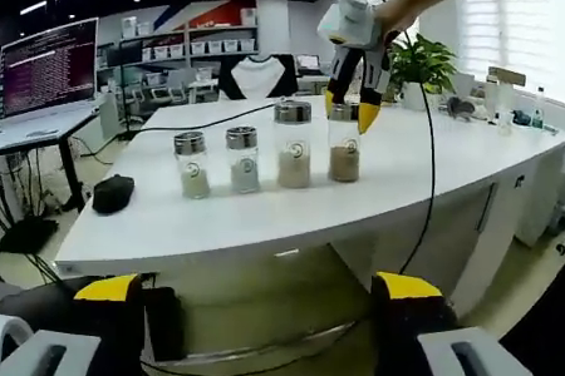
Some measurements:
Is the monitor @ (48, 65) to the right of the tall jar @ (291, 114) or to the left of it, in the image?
left
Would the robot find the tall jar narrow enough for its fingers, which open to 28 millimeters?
no
